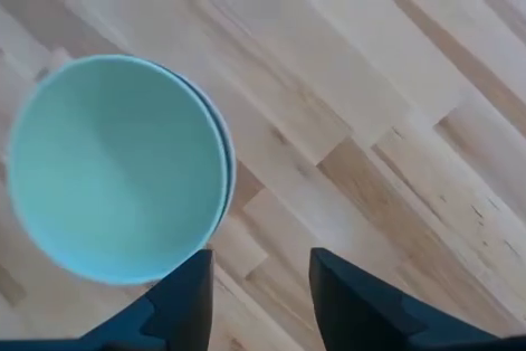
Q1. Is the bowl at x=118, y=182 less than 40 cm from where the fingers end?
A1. yep

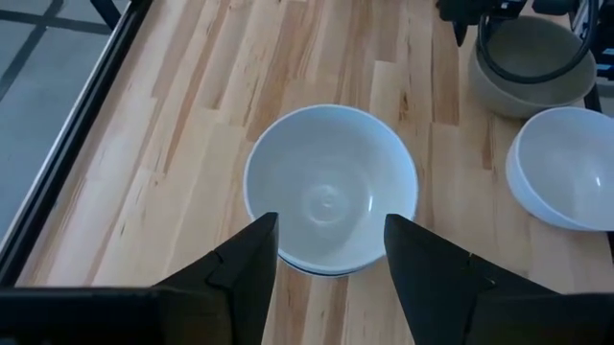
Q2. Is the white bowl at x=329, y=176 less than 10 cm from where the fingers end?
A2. nope

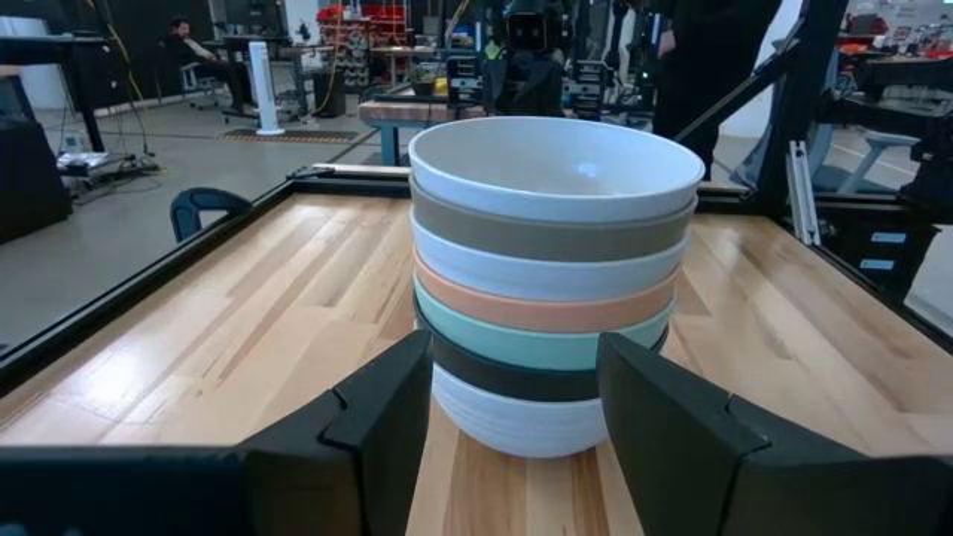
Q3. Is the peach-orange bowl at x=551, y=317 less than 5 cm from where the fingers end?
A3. nope

